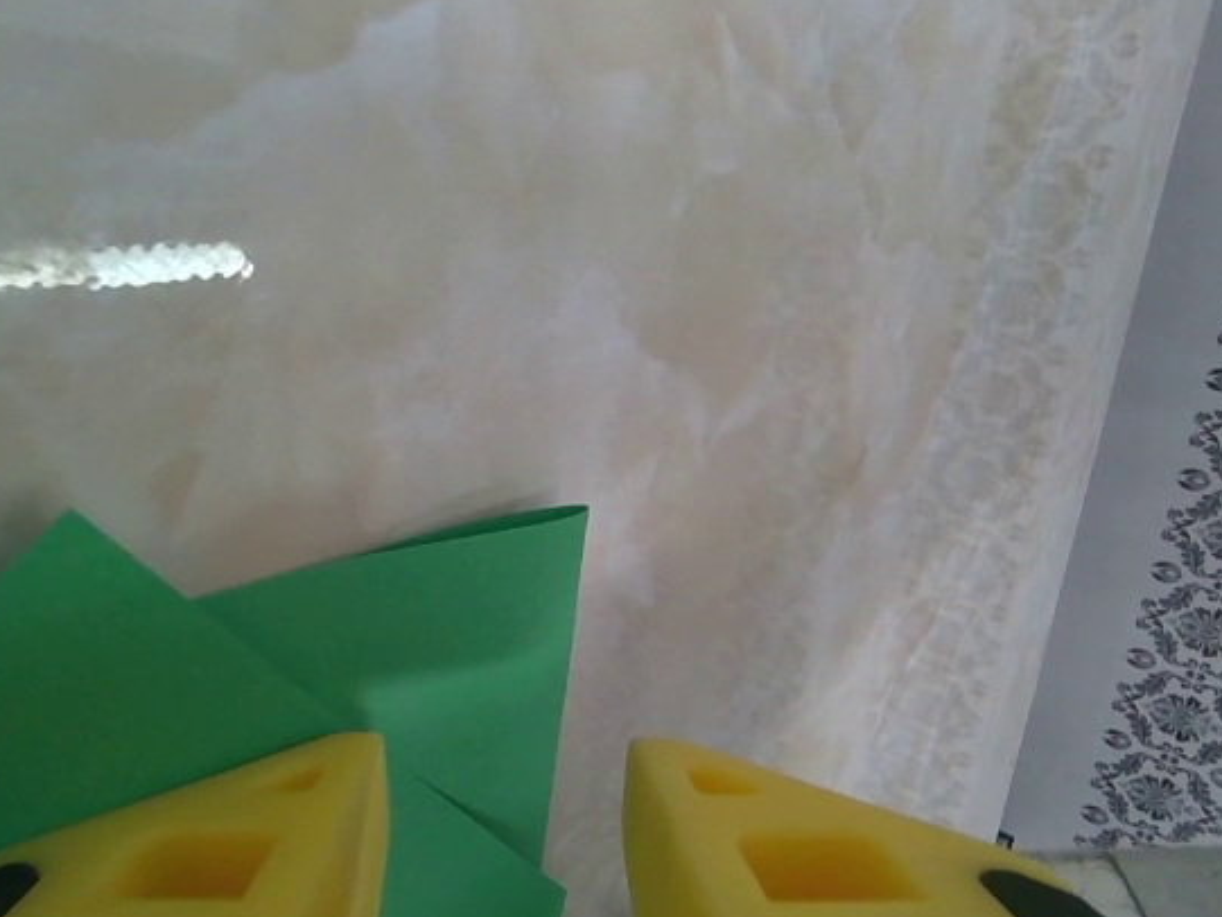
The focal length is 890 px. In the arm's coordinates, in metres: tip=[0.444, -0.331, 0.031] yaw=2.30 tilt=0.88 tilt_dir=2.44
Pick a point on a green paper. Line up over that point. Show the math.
Green paper: at (434, 638)
Going straight down, the gripper lands at: (450, 745)
Gap right in the picture ≈ -0.002 m
Gap up in the picture ≈ 0.014 m
Picture right, in the arm's axes = (cos(yaw), sin(yaw)) = (cos(2.30), sin(2.30)) = (-0.666, 0.746)
Picture up, in the arm's axes = (-sin(yaw), cos(yaw)) = (-0.746, -0.666)
Move = gap right · picture right + gap up · picture up = -0.002 · (-0.666, 0.746) + 0.014 · (-0.746, -0.666) = (-0.009, -0.011) m
Goal = tip + move = (0.444, -0.331) + (-0.009, -0.011) = (0.435, -0.342) m
Length of the move = √((-0.009)² + (-0.011)²) = 0.014 m
Lined up already (within 0.02 m)? 0.014 < 0.02, so yes
